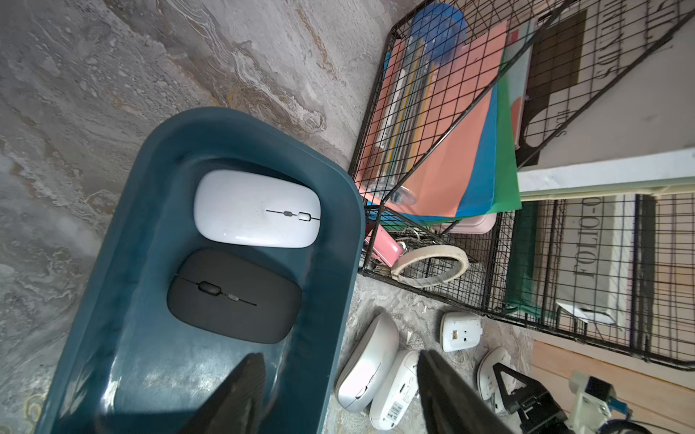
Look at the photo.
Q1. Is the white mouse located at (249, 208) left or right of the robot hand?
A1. Left.

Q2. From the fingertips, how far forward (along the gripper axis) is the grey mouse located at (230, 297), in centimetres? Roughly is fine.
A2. ~8 cm.

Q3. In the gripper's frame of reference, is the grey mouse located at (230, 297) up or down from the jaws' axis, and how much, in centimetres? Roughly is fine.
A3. 5 cm down.

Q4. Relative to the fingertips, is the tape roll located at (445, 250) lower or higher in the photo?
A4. Higher.

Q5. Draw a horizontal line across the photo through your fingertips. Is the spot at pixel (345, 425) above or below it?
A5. Below.

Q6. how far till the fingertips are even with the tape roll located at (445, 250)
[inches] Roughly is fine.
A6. ~6 in.

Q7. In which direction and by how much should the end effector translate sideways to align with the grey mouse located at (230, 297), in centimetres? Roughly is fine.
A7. 9 cm left.

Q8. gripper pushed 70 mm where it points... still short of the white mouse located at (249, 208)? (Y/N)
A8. Y.

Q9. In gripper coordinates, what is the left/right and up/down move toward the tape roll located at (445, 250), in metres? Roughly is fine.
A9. 0.11 m right and 0.06 m down.

